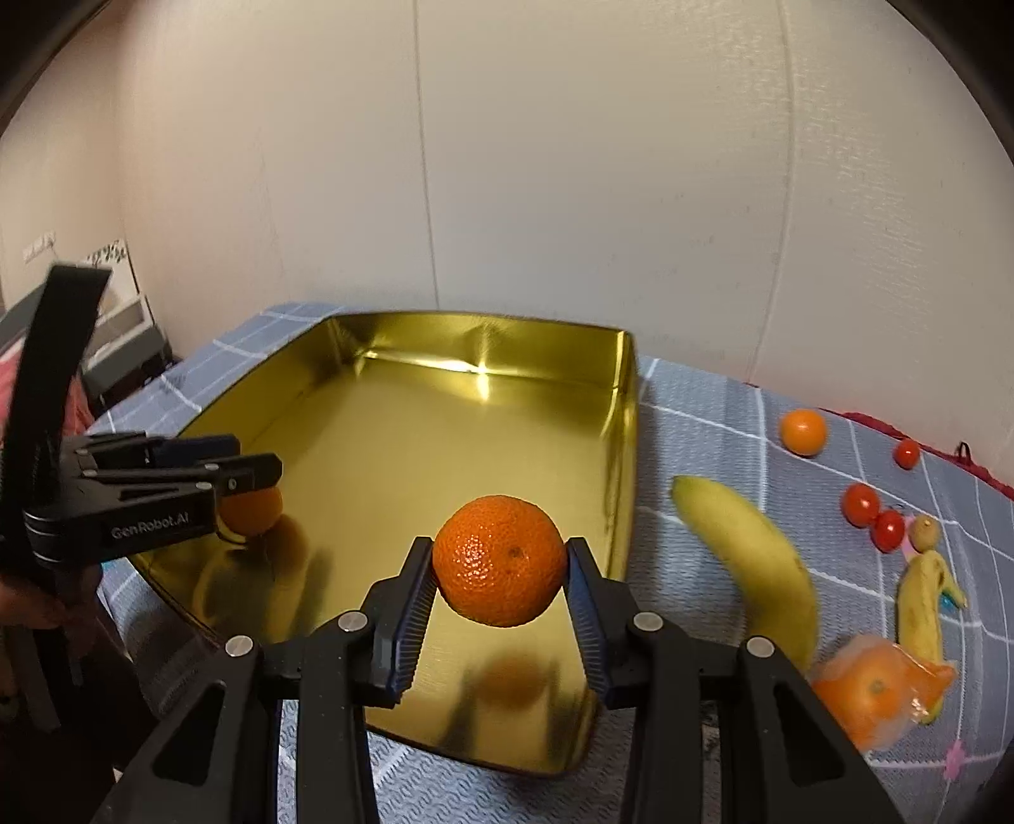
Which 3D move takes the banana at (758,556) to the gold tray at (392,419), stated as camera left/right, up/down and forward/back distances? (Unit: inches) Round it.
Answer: 8 inches left, 3 inches up and 5 inches forward
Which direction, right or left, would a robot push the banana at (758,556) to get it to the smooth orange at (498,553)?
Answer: Left
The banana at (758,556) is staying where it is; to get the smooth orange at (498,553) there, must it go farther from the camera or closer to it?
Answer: Farther
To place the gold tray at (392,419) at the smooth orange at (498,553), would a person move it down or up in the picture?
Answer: Down
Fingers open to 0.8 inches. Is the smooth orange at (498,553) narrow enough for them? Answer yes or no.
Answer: No
